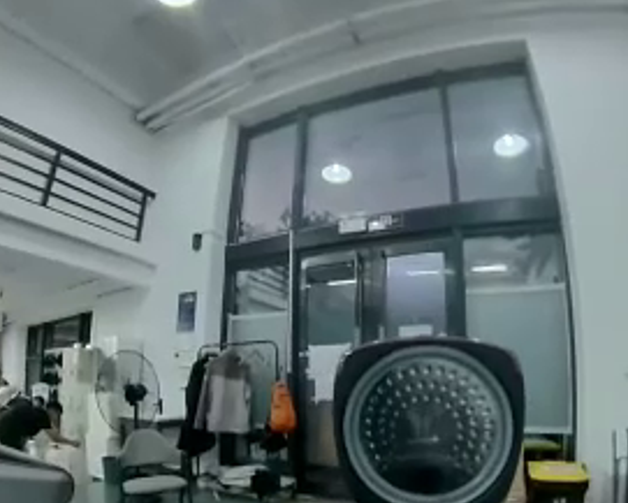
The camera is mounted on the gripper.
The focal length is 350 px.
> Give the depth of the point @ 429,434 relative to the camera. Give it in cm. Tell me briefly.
40 cm or so.
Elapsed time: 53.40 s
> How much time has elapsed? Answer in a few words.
53.40 seconds
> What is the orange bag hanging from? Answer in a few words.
The clothes rack
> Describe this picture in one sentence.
A high-ceilinged white room with tall dark-framed windows and glass doors, a rack of clothes, a standing fan, a chair, and a dark device with a round, dotted face in the foreground.
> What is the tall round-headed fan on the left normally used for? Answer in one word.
Cooling
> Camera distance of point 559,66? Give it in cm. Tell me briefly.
Approximately 287 cm.
